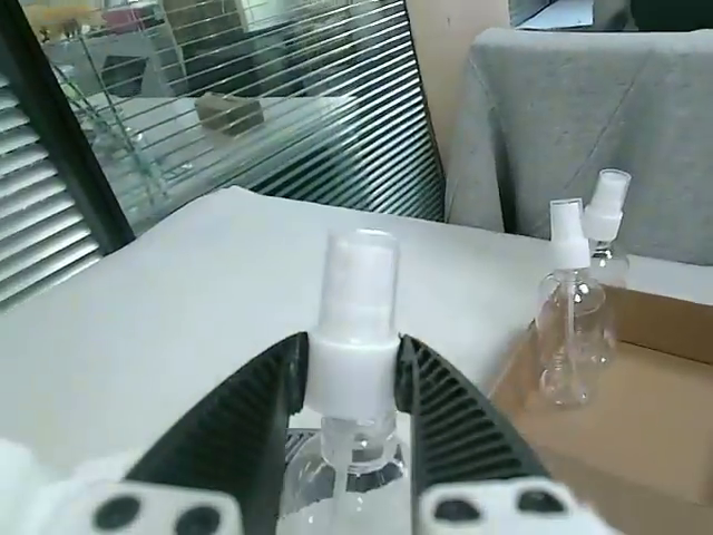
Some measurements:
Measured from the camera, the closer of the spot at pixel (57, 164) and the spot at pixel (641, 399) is the spot at pixel (641, 399).
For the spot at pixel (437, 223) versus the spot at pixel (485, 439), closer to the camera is the spot at pixel (485, 439).
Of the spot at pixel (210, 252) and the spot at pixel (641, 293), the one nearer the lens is the spot at pixel (641, 293).
